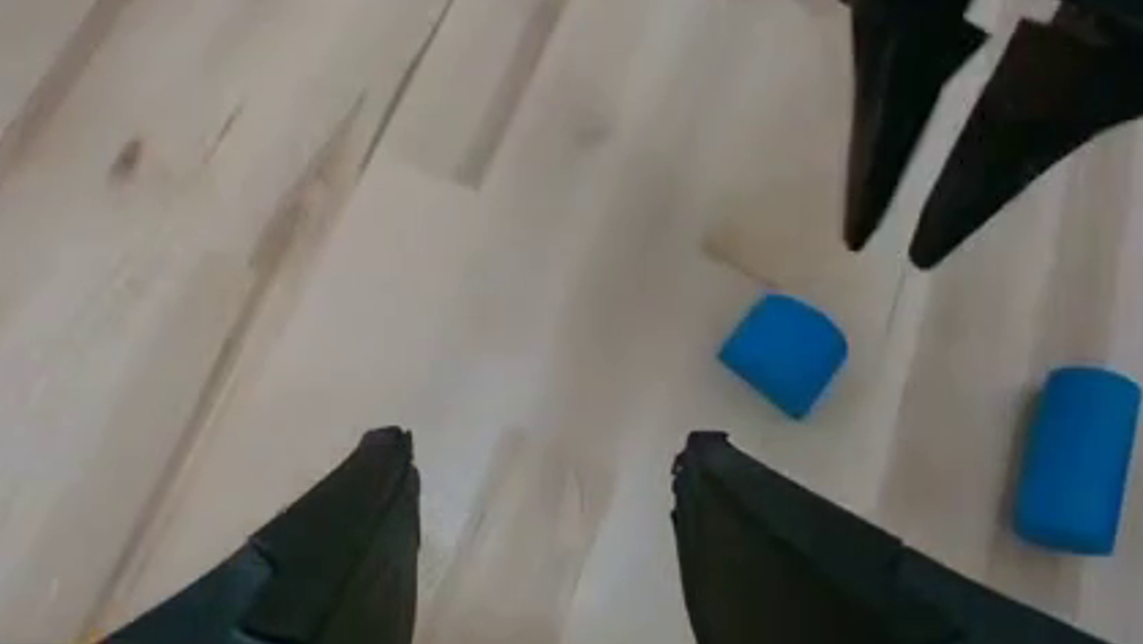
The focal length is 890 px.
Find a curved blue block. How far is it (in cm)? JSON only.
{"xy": [1089, 405], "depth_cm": 30.7}
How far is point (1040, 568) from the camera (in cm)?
31.2
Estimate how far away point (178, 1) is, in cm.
36.2
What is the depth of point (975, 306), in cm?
34.4
